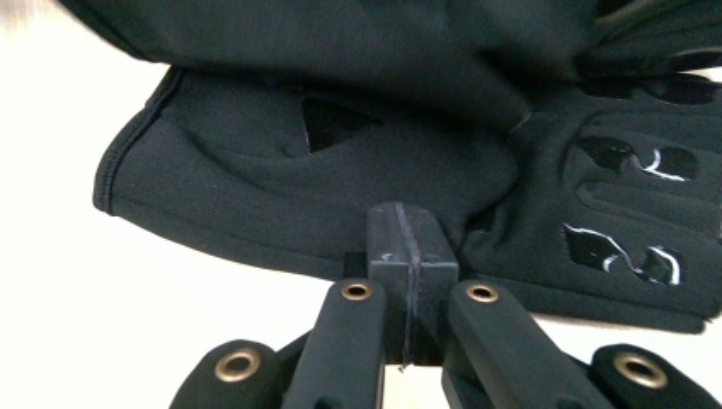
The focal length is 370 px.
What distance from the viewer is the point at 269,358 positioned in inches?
2.27

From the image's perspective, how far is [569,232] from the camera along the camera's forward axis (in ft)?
0.295

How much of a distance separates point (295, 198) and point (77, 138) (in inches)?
4.83

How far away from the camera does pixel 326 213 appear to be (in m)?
0.102

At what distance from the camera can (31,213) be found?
0.483 feet

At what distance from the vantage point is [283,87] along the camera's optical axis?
0.127m

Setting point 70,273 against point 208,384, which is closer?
point 208,384

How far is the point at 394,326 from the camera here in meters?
0.076

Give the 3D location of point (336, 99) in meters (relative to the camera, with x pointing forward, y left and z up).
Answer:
(0.122, 0.008, 0.035)

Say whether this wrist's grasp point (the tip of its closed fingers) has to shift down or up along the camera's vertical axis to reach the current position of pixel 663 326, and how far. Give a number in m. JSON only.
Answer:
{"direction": "down", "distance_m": 0.019}

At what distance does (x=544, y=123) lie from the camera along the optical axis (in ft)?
0.363

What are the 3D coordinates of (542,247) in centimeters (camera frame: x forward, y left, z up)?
(8.9, -4.4, -1.0)

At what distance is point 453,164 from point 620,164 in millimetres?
44

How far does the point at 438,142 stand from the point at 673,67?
0.269ft

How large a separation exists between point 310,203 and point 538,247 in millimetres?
60

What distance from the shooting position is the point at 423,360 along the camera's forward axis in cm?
7.8

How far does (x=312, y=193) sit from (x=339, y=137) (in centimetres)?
2.1

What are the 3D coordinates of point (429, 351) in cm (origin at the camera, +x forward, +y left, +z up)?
(7.7, -1.5, -3.1)

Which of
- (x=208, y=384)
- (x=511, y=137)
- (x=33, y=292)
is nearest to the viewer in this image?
(x=208, y=384)

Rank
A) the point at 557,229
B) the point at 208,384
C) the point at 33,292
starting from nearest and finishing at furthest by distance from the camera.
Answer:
the point at 208,384, the point at 557,229, the point at 33,292

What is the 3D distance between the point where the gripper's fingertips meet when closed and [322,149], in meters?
0.033

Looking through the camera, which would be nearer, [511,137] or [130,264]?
[511,137]

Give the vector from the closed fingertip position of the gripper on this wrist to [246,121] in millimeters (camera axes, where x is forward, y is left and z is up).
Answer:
(9, 46, 36)

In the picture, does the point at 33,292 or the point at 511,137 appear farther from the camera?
the point at 33,292

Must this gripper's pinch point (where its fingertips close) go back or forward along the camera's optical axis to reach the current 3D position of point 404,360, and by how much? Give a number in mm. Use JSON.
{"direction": "back", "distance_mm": 34}

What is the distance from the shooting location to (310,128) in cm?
11.7

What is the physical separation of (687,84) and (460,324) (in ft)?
0.382
